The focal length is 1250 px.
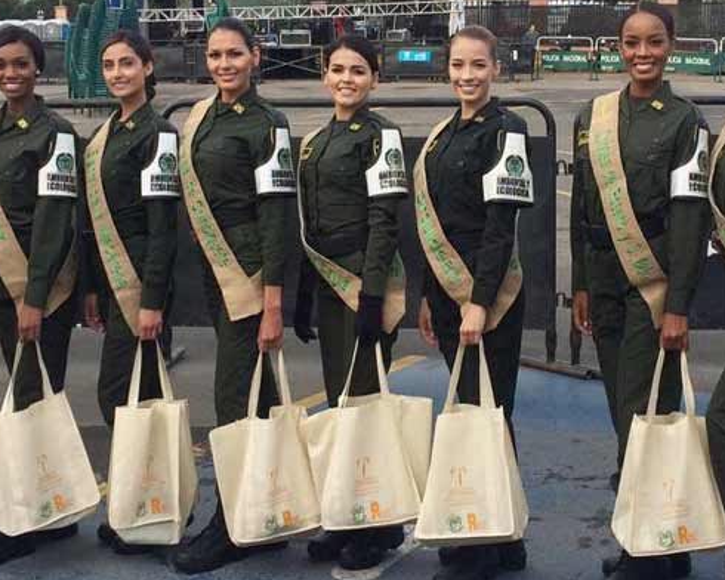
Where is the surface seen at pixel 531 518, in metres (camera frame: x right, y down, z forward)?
(0.67, 0.91, 4.97)

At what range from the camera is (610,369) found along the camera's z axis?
4356mm

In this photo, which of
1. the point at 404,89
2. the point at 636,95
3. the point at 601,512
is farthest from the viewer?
the point at 404,89

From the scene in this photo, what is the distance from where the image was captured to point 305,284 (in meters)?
4.59

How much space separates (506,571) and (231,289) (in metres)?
1.41

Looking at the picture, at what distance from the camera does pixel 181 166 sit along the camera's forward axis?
14.6ft

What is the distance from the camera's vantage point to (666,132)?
4004mm

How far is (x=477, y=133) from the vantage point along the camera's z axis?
4.20 meters

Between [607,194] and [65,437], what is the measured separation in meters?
2.10

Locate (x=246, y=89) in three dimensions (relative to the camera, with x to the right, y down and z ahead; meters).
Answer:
(-0.42, -0.72, 4.47)

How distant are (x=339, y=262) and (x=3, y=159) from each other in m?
1.29

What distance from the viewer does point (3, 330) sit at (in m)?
4.77

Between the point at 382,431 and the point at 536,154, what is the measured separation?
273cm

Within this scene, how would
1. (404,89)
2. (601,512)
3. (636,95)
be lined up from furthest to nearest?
1. (404,89)
2. (601,512)
3. (636,95)

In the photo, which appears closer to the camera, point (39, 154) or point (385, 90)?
point (39, 154)

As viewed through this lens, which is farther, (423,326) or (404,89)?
(404,89)

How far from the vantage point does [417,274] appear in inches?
270

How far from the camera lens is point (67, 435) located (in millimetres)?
4534

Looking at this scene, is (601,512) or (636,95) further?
(601,512)

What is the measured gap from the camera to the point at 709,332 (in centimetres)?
775

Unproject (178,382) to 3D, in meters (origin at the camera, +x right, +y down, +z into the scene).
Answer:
(-1.02, 0.51, 6.94)

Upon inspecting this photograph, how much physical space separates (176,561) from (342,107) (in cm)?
173

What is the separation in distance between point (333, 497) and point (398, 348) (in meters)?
3.23
